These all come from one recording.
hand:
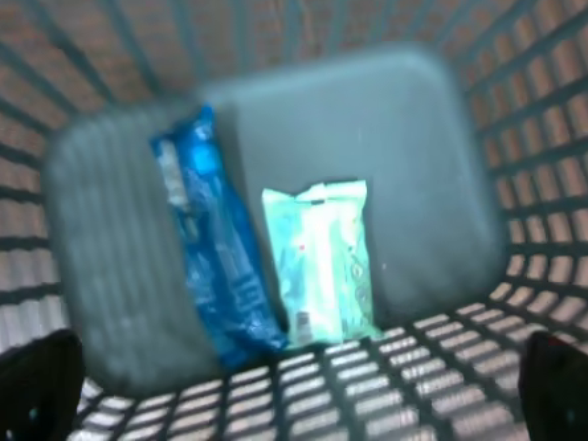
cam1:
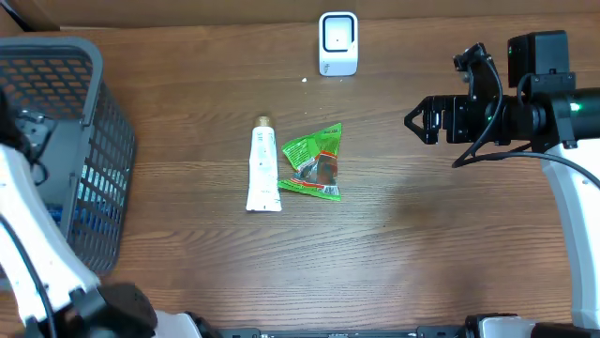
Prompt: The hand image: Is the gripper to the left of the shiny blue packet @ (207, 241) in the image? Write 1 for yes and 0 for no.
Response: 0

